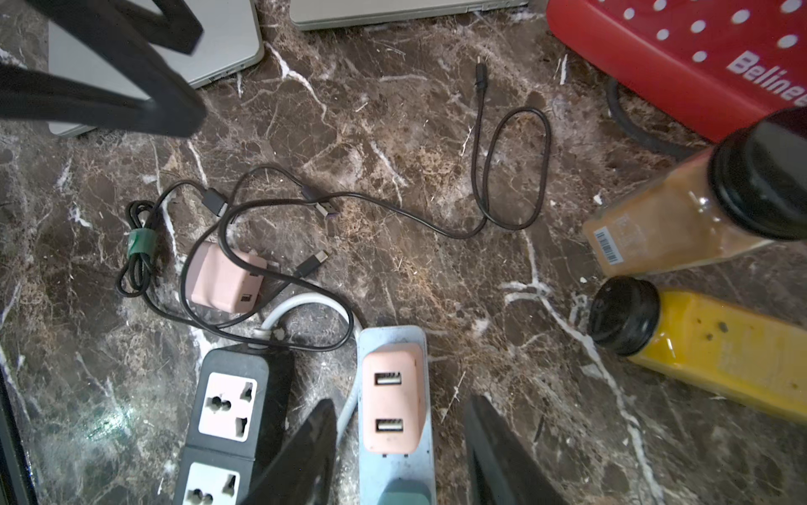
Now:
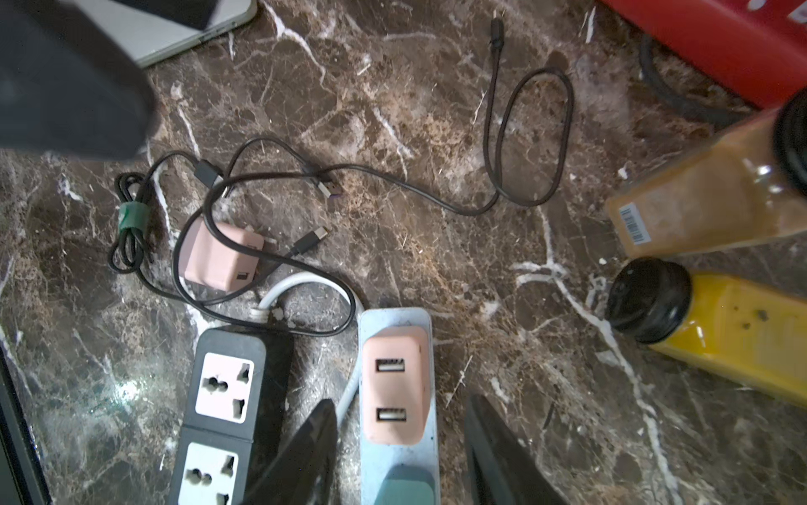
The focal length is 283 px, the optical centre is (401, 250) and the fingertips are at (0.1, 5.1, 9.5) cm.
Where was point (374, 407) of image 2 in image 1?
[373, 418]
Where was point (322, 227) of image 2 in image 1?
[322, 251]
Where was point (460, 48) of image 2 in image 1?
[449, 89]
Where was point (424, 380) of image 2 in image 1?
[420, 393]
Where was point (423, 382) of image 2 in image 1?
[419, 395]
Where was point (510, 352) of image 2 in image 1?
[501, 367]
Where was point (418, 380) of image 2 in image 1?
[414, 392]
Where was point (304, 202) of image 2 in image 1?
[305, 227]
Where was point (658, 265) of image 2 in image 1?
[630, 283]
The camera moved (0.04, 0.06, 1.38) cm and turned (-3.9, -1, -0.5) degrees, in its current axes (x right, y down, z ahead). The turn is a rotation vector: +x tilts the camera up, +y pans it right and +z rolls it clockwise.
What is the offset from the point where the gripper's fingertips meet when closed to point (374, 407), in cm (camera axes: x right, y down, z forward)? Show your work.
In image 1: (373, 418)
Lens distortion: small
Without the rotation = (373, 418) rotated by (3.9, 1, 0.5) degrees = (378, 392)
Shift in y = 392 - 407 = -15 px
Pixels from centre = 392 - 250 = 142 px
Depth = (focal length * move down - pixels from centre * move ahead) / shift = (283 * 0.06 - 142 * 1.38) / (-15) = (16.98 - 195.96) / (-15) = -178.98 / (-15) = 11.9 cm
Right of the camera ~ -1.1 cm
Down from the camera ~ 6.1 cm
From the fingertips = (right, down, depth) - fingertips = (-1.1, 6.1, 11.9) - (0.1, 5.1, 9.5) = (-1.2, 1.0, 2.4) cm
Would closing now pinch that exact spot? no
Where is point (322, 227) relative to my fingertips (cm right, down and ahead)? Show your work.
In image 1: (322, 251)
Lens distortion: small
Without the rotation = (322, 251) rotated by (3.9, 1, 0.5) degrees = (327, 231)
Shift in x = 327 - 322 = 5 px, too small to triangulate
Depth by eye ~ 20.8 cm
Right of the camera = (x - centre x) * depth / focal length = (322 - 401) * 20.8 / 283 = -5.8 cm
Down from the camera = (y - centre y) * depth / focal length = (227 - 250) * 20.8 / 283 = -1.7 cm
From the fingertips = (right, down, depth) - fingertips = (-5.8, -1.7, 20.8) - (0.1, 5.1, 9.5) = (-5.9, -6.8, 11.3) cm
Would closing now pinch that exact spot? no
